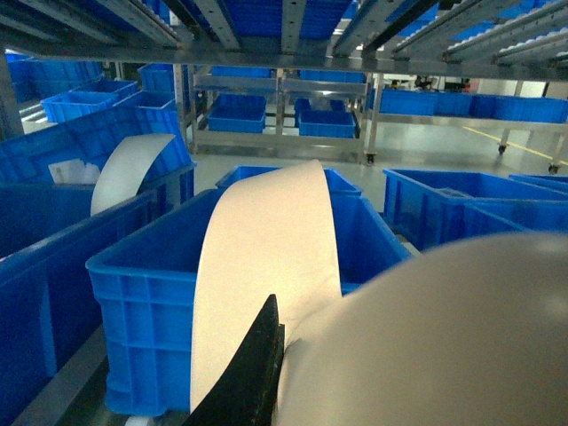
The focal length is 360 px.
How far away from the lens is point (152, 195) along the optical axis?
2.212ft

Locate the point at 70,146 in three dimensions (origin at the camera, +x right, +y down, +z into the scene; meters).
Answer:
(-0.434, -0.145, 0.700)

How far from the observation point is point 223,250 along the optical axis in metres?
0.108

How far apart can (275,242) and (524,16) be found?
0.782m

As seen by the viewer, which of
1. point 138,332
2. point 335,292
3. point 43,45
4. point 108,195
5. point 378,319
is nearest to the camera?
point 378,319

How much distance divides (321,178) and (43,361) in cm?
40.7

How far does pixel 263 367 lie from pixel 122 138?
744 millimetres

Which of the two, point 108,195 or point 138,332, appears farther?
point 108,195

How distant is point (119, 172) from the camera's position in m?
0.635

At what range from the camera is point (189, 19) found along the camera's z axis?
764 mm

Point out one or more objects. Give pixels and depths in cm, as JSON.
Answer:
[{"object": "tray", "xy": [146, 328], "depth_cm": 33.2}]

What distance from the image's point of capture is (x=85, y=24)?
0.725 m

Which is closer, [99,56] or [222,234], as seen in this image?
[222,234]

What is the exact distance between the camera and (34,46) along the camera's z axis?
85.5 cm

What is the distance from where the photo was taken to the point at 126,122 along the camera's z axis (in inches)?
27.99

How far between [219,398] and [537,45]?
1013 mm

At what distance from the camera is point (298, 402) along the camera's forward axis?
0.060 metres

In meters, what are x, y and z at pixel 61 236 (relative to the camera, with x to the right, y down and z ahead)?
(-0.254, 0.018, 0.394)
